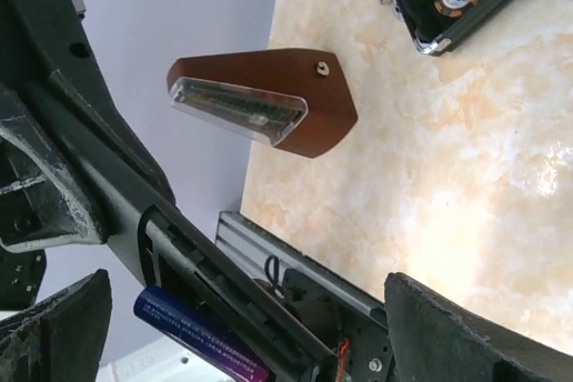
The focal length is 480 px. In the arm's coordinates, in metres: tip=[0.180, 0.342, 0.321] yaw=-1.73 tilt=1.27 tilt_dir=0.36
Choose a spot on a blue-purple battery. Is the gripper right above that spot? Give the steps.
Blue-purple battery: at (215, 344)
Spot straight below the gripper: (247, 281)
Error right in the image ≈ 0.021 m, ignoring height (the point only appears left of the landing spot because of the viewpoint)
Error up in the image ≈ -0.015 m
Image right, in the arm's axes = (cos(yaw), sin(yaw)) = (cos(-1.73), sin(-1.73)) = (-0.159, -0.987)
Image up, in the arm's axes = (-sin(yaw), cos(yaw)) = (0.987, -0.159)
Move = error right * image right + error up * image up = 0.021 * (-0.159, -0.987) + (-0.015) * (0.987, -0.159) = (-0.018, -0.018) m
New position = tip + move = (0.180, 0.342) + (-0.018, -0.018) = (0.162, 0.324) m
Distance to move = sqrt((-0.018)^2 + (-0.018)^2) = 0.025 m
Lined up (within 0.02 m)? 0.025 >= 0.02, so no
